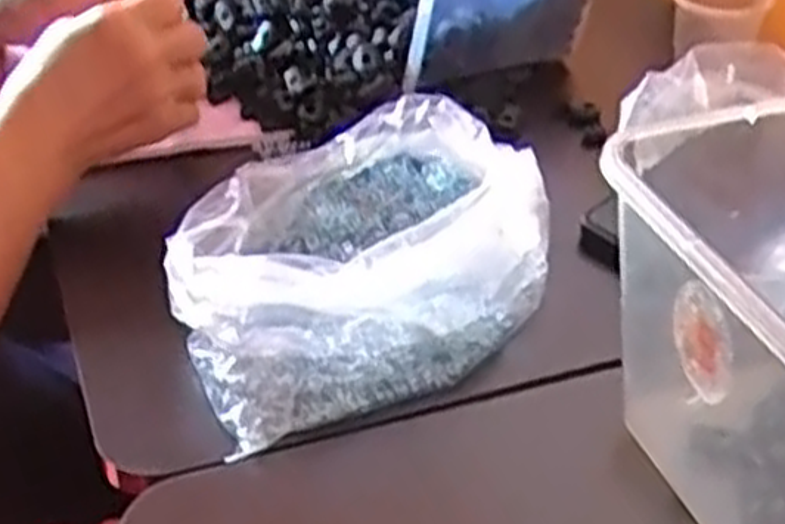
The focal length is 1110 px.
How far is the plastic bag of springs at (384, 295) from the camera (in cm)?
56.4
